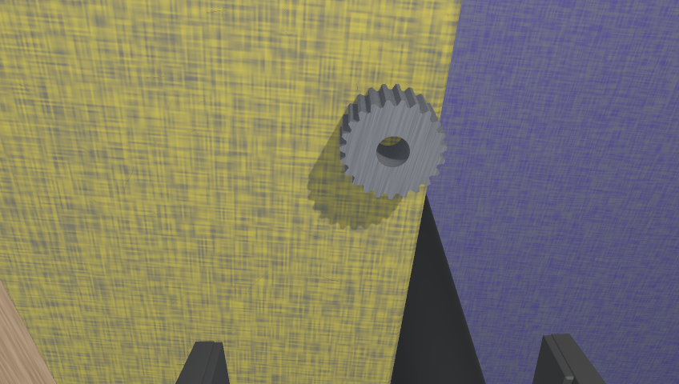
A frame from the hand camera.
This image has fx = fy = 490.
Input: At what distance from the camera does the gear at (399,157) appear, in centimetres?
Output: about 20.9 cm
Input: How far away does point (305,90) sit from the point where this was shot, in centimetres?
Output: about 21.1 cm
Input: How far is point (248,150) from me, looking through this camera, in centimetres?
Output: about 22.5 cm
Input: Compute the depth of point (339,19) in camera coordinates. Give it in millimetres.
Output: about 198 mm
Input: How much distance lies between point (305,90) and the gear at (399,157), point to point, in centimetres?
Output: about 5.0 cm
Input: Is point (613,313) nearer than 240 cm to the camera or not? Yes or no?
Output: yes
